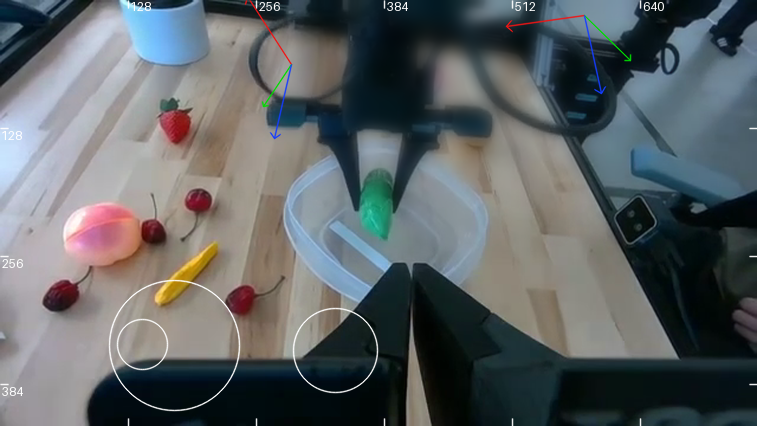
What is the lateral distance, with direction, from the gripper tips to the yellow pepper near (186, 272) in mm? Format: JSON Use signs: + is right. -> {"right_mm": -178}
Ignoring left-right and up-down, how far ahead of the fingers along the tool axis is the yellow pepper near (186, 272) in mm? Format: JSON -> {"answer_mm": 193}
